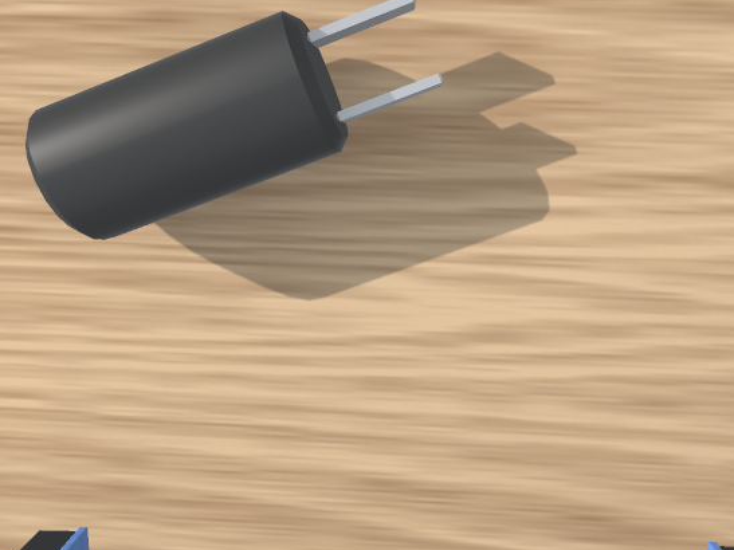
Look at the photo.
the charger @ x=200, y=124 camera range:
10.1 centimeters.
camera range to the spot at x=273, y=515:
14.0 centimeters.
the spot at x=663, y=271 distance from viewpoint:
12.5 centimeters.
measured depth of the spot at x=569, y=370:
13.0 centimeters.
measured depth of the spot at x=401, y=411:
13.4 centimeters.
